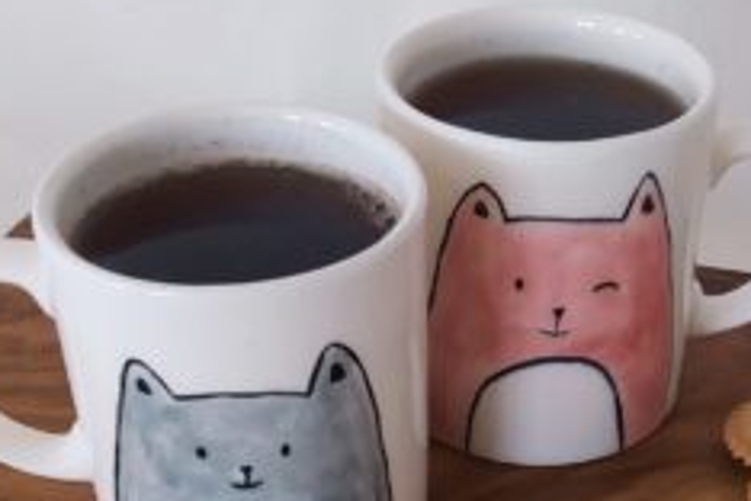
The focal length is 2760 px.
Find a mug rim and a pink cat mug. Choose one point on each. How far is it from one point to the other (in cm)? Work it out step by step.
Mug rim: pixel (226, 117), depth ≈ 64.1 cm
Pink cat mug: pixel (572, 232), depth ≈ 64.0 cm
Offset in the image plane ≈ 8.5 cm
Depth offset = 64.1 - 64.0 = 0.1 cm
Total distance = √(offset in the image plane² + depth offset²) = √(8.5² + 0.1²) = 8.5 cm
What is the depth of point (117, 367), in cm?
59.3
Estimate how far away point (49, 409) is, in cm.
69.4
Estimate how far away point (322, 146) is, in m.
0.640
